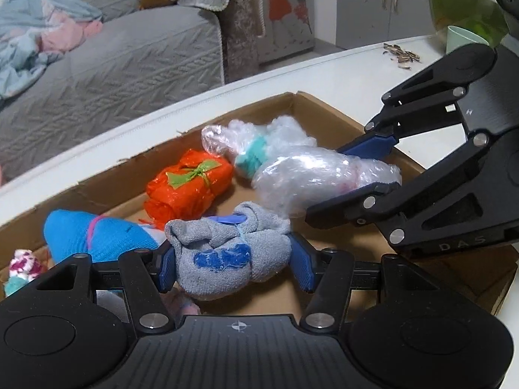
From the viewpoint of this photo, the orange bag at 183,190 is 17.0 cm away.
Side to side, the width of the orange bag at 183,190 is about 3.8 cm.
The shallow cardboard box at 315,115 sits 22.2 cm from the camera.
